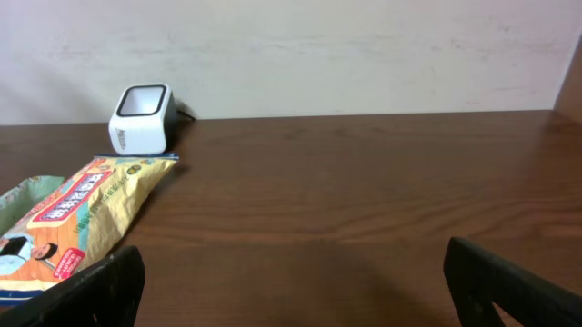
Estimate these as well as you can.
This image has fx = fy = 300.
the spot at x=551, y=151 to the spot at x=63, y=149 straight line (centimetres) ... 83
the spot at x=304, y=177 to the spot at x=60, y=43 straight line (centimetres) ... 52
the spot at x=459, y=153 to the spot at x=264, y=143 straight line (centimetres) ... 32
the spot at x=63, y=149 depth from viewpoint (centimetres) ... 53
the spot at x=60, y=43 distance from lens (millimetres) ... 542
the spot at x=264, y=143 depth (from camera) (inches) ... 20
